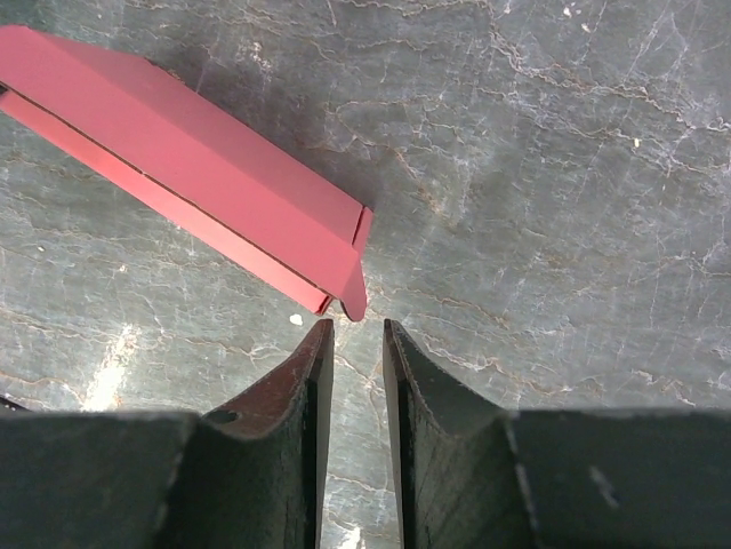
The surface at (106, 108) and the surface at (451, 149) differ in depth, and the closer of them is the surface at (106, 108).
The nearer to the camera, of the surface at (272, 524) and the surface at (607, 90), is the surface at (272, 524).
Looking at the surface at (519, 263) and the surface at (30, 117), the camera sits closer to the surface at (30, 117).
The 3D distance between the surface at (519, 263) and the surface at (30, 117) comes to 0.209m.
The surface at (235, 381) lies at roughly 0.263m from the camera.
